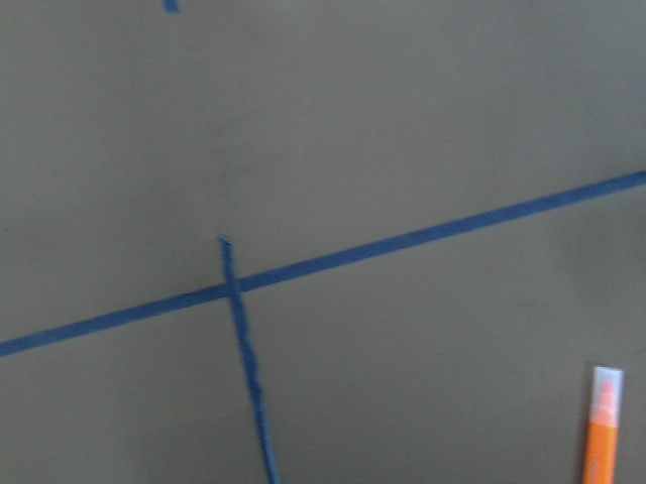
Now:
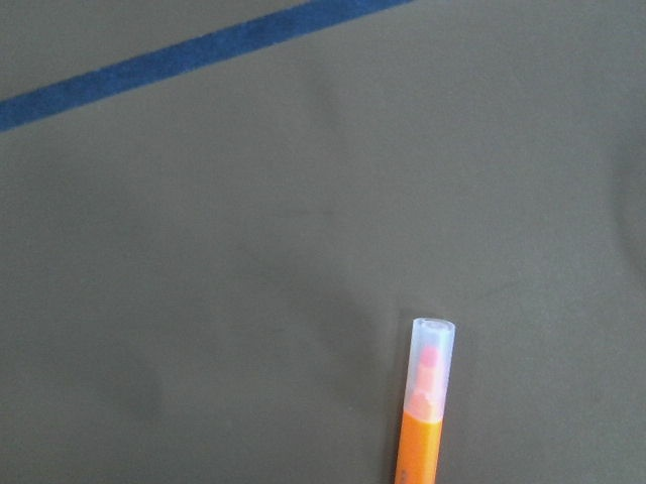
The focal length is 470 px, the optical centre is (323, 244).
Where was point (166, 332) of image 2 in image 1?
[452, 366]
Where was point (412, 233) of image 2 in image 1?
[592, 315]
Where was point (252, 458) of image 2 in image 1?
[498, 450]
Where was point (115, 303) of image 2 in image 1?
[424, 348]
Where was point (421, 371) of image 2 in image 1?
[602, 395]
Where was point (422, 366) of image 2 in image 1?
[604, 393]
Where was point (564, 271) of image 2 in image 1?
out of view
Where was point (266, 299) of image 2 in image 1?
[510, 350]
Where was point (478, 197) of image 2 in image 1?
[628, 296]
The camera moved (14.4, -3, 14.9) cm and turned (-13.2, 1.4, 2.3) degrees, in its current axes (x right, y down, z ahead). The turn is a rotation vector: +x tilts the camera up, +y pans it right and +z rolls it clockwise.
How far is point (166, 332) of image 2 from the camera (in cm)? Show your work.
Same point in image 1: (452, 366)
Lens distortion: small
Without the rotation = (452, 366) rotated by (13.2, -1.4, -2.3) degrees = (438, 250)
Disparity in x = 438 - 166 = 272 px
Pixels from centre = 438 - 323 = 115 px
Depth = (focal length * move right - pixels from centre * move ahead) / disparity = (470 * 14.4 - 115 * 14.9) / 272 = (6768 - 1713.5) / 272 = 5054.5 / 272 = 18.6 cm
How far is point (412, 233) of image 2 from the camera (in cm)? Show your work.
Same point in image 1: (592, 315)
Lens distortion: small
Without the rotation = (592, 315) rotated by (13.2, -1.4, -2.3) degrees = (576, 195)
Disparity in x = 576 - 412 = 164 px
Pixels from centre = 576 - 323 = 253 px
Depth = (focal length * move right - pixels from centre * move ahead) / disparity = (470 * 14.4 - 253 * 14.9) / 164 = (6768 - 3769.7) / 164 = 2998.3 / 164 = 18.3 cm
